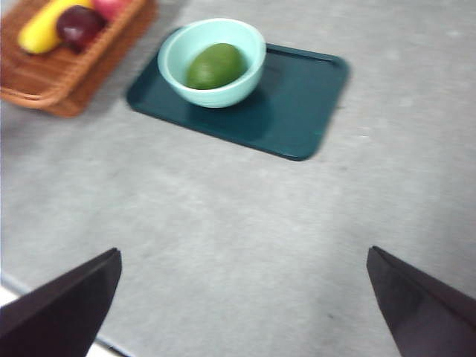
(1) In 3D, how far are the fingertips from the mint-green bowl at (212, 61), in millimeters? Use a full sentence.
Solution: From the fingertips, the distance to the mint-green bowl at (212, 61) comes to 317 mm.
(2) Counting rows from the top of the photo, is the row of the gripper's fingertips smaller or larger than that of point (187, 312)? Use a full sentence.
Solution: The row number is smaller for the gripper's fingertips.
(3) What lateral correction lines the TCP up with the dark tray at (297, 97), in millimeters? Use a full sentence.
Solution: Lining my fingers up with the dark tray at (297, 97) takes a sideways move of 67 mm right.
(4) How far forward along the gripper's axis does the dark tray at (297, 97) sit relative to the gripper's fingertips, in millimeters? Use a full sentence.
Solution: The forward offset of the dark tray at (297, 97) from the gripper's fingertips along the approach axis is 321 mm.
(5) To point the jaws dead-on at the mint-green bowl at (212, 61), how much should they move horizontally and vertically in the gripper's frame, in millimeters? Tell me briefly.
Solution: Move 37 mm left and 57 mm up.
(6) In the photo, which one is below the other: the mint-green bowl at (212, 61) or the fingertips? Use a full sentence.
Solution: The fingertips appear below the mint-green bowl at (212, 61) in the photo.
